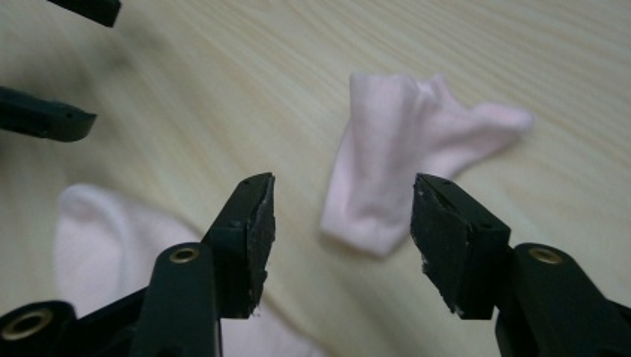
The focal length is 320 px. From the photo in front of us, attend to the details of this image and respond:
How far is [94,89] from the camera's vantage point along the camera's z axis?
0.223 m

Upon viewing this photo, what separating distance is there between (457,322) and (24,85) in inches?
12.40

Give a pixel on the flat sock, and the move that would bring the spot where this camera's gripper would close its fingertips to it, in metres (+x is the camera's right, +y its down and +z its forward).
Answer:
[95, 238], offset (-0.126, 0.024, 0.059)

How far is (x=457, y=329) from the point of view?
13.8 cm

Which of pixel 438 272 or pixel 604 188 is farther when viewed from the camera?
pixel 604 188

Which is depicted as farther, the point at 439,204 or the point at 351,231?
the point at 351,231

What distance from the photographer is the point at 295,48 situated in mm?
219

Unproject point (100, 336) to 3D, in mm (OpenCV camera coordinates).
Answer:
(-40, 30, 60)

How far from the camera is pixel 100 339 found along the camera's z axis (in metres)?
0.060

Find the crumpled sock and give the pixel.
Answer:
(402, 171)

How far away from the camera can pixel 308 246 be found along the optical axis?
0.527 ft

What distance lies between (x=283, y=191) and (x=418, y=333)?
94 millimetres

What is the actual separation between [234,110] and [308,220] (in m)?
0.087

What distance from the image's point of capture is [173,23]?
244 millimetres

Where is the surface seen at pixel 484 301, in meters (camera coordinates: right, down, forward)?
(0.038, 0.027, 0.071)

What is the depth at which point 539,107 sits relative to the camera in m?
0.180

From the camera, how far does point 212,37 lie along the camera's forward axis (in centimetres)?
23.2

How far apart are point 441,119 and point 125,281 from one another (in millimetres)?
183
